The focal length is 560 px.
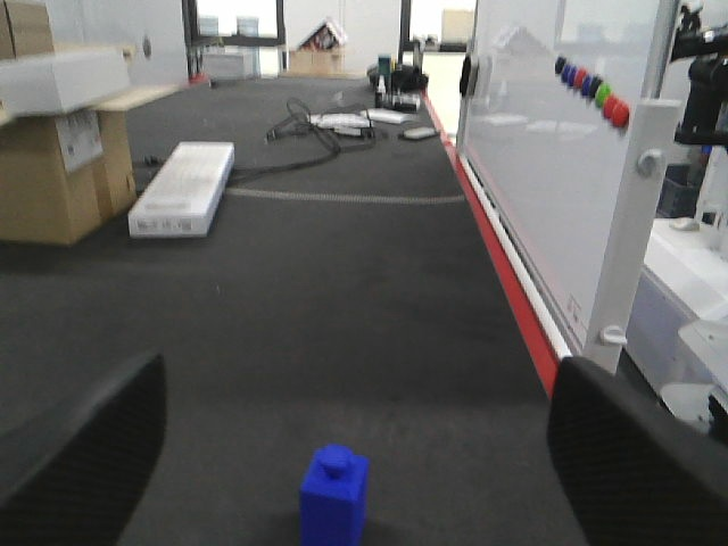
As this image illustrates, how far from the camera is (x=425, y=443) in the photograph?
0.587 m

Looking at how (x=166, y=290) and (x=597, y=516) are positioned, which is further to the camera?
(x=166, y=290)

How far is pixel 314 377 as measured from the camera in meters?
0.682

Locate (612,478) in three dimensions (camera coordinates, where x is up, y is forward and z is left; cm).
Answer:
(-3.9, 9.9, -4.3)

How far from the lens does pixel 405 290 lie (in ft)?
2.914

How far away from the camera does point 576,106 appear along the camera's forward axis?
727 mm

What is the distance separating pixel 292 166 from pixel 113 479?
4.739ft

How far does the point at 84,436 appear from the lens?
0.090 meters

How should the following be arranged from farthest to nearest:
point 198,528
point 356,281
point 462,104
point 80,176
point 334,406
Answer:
point 462,104
point 80,176
point 356,281
point 334,406
point 198,528

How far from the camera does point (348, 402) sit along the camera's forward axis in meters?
0.642

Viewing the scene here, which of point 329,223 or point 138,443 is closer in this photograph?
point 138,443

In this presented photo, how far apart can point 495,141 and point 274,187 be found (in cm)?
52.2

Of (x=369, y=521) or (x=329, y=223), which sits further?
(x=329, y=223)

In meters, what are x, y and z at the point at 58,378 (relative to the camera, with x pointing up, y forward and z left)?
(-0.145, 0.669, 0.358)

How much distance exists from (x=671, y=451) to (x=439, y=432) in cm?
54.0

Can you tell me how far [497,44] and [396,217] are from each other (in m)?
0.470

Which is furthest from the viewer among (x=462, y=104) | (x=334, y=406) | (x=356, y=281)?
(x=462, y=104)

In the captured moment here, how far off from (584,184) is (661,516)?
65.9 cm

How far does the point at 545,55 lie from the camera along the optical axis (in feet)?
2.908

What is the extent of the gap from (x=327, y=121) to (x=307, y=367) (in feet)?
4.810

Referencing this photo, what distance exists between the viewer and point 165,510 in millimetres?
504

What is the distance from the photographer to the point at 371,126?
198.2 centimetres

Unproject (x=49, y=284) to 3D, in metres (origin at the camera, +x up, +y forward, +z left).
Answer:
(-0.046, 0.877, 0.483)
